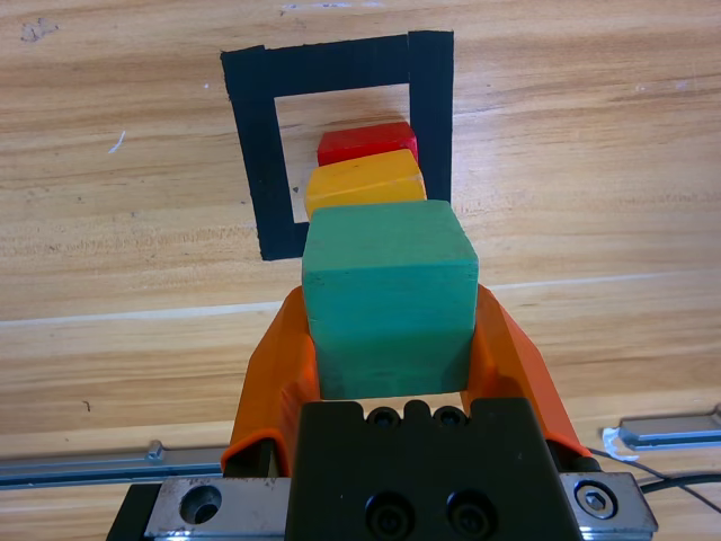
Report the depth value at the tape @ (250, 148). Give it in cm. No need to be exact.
Roughly 22 cm.
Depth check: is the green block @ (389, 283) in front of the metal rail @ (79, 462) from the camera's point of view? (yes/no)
yes
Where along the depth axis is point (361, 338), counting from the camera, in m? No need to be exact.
0.11 m from the camera.
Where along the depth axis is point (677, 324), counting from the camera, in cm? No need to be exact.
The depth is 27 cm.
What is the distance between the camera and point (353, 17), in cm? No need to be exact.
Around 19 cm.
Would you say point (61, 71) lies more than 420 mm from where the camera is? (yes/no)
no
